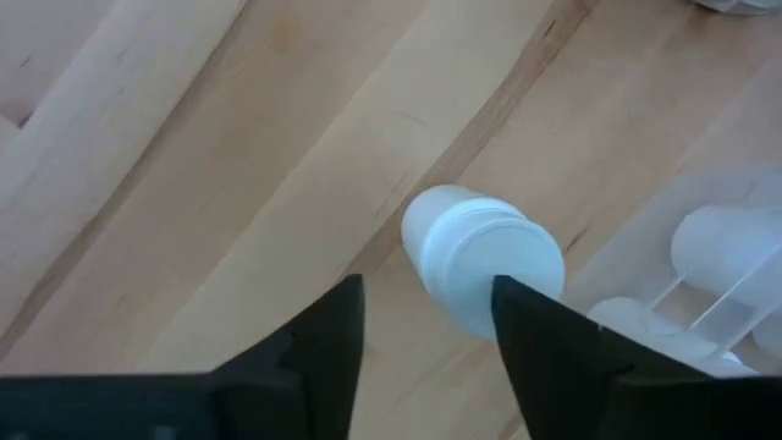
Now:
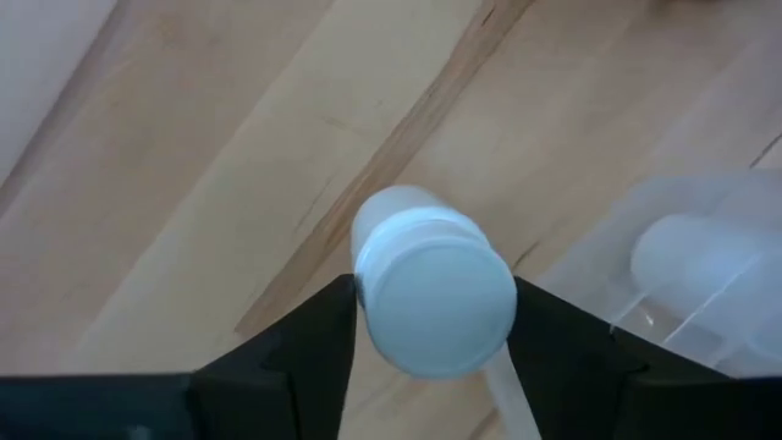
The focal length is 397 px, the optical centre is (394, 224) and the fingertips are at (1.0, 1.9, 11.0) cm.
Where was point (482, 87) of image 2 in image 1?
[543, 91]
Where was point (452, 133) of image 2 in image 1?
[515, 131]
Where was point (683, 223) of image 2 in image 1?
[718, 211]
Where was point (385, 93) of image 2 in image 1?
[459, 93]
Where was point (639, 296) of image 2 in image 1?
[678, 279]
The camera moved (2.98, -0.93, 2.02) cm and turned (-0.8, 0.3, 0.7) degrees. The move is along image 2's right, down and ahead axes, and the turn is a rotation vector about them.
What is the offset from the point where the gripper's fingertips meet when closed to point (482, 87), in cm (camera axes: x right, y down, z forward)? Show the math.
Same point in image 1: (543, 91)
Lens distortion: small
With the camera's turn undone = (543, 91) rotated by (0.8, -0.3, -0.7) degrees = (540, 83)
Disparity in x = 540 - 482 = 58 px
Pixels from centre = 540 - 394 = 146 px
Depth = (focal length × move right - pixels from centre × move ahead) / disparity = (397 × 2.98 - 146 × 2.02) / 58 = (1183.06 - 294.92) / 58 = 888.14 / 58 = 15.3 cm
Right of the camera = (x - centre x) × depth / focal length = (482 - 394) × 15.3 / 397 = 3.4 cm
Down from the camera = (y - centre y) × depth / focal length = (87 - 224) × 15.3 / 397 = -5.3 cm
From the fingertips = (right, down, depth) - fingertips = (3.4, -5.3, 15.3) - (1.0, 1.9, 11.0) = (2.4, -7.2, 4.3) cm
Is that point where the fingertips would close? no
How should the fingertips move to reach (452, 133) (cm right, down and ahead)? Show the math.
Same point in image 1: (515, 131)
Lens distortion: small
With the camera's turn undone = (515, 131) rotated by (0.8, -0.3, -0.7) degrees = (512, 124)
Disparity in x = 512 - 452 = 60 px
Pixels from centre = 512 - 394 = 118 px
Depth = (focal length × move right - pixels from centre × move ahead) / disparity = (397 × 2.98 - 118 × 2.02) / 60 = (1183.06 - 238.36) / 60 = 944.7 / 60 = 15.7 cm
Right of the camera = (x - centre x) × depth / focal length = (452 - 394) × 15.7 / 397 = 2.3 cm
Down from the camera = (y - centre y) × depth / focal length = (133 - 224) × 15.7 / 397 = -3.6 cm
From the fingertips = (right, down, depth) - fingertips = (2.3, -3.6, 15.7) - (1.0, 1.9, 11.0) = (1.3, -5.5, 4.7) cm
Is that point where the fingertips would close? no
